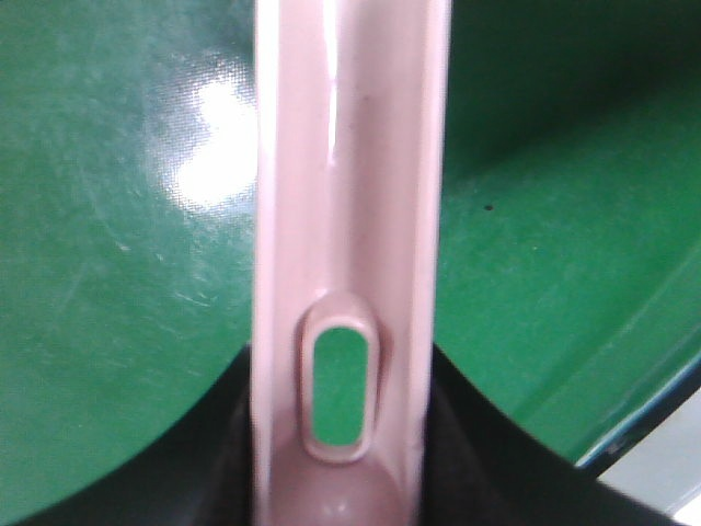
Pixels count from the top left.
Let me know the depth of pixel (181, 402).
24.3 cm.
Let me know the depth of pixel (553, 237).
19.1 cm.
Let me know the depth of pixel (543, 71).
16.5 cm.
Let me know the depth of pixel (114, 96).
18.0 cm.
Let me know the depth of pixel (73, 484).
27.5 cm.
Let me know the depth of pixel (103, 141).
18.7 cm.
